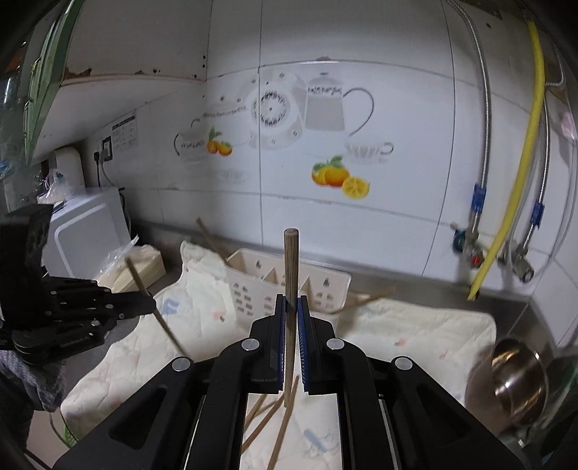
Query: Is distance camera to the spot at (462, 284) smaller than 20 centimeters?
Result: Nope
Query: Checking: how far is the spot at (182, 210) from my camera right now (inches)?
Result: Close to 20.6 inches.
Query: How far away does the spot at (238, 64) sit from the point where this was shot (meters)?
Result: I'd estimate 0.306 meters.
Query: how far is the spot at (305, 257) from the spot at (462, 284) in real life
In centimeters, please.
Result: Just about 33.1 centimeters.
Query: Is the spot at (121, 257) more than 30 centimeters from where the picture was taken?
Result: Yep
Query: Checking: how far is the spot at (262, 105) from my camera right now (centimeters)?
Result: The spot at (262, 105) sits about 33.6 centimeters away.
